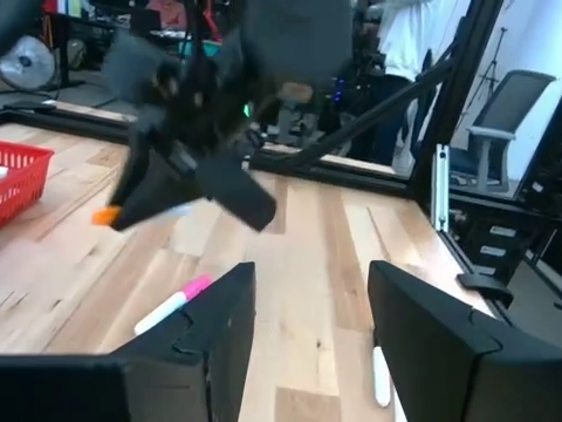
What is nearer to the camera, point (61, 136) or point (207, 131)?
point (207, 131)

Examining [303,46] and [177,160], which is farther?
[177,160]

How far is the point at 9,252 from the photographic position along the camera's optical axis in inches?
13.49

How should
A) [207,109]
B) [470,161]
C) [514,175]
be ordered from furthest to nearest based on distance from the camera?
[514,175], [470,161], [207,109]

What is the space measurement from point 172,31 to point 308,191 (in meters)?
3.482

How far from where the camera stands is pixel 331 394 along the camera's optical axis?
27.2 centimetres

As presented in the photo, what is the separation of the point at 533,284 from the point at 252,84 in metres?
2.639

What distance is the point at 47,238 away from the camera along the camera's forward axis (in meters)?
0.374

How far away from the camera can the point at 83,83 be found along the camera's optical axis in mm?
4120

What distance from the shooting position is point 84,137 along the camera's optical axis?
2.132 feet

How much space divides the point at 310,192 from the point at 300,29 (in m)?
0.414

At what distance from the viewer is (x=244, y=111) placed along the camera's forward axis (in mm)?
285

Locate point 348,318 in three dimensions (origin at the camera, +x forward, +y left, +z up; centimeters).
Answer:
(35.2, -6.3, -10.0)

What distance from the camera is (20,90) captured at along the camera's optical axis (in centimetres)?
359.7

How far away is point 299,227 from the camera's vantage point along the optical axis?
1.644 ft

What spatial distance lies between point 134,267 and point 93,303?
0.057m

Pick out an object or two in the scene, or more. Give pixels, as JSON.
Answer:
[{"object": "pink-capped marker", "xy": [172, 306]}]

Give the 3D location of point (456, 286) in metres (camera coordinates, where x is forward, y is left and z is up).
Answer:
(0.440, -0.205, -0.088)
